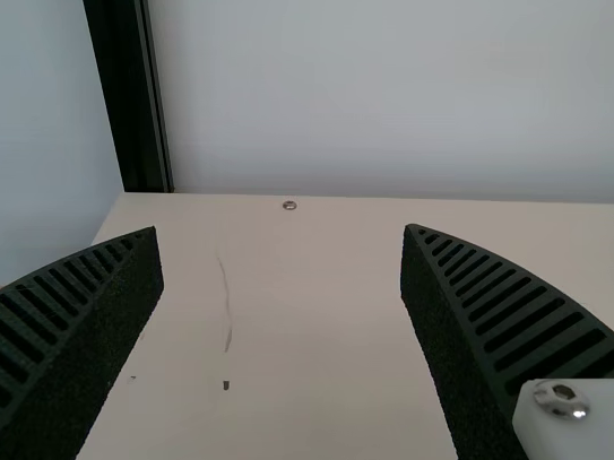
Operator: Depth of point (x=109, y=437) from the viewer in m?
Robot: 0.246 m.
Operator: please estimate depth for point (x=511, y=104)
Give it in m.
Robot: 0.455 m.
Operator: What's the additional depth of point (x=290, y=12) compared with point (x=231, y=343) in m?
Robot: 0.097 m.
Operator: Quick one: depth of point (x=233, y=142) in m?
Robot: 0.474 m.
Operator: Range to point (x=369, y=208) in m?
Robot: 0.449 m.
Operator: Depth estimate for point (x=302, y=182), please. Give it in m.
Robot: 0.502 m.
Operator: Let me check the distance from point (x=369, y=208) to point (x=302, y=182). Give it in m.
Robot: 0.092 m.
